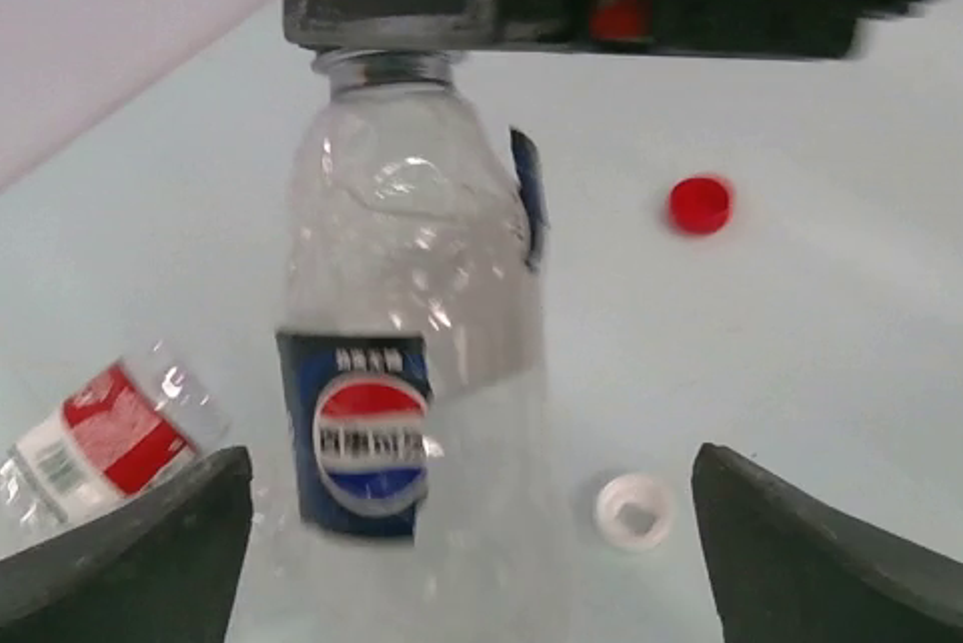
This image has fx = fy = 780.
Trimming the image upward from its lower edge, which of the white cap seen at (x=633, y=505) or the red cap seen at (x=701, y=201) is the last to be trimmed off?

the red cap

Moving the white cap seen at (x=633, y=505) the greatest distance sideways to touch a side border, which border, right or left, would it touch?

left

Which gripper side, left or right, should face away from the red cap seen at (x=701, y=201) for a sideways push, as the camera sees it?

left

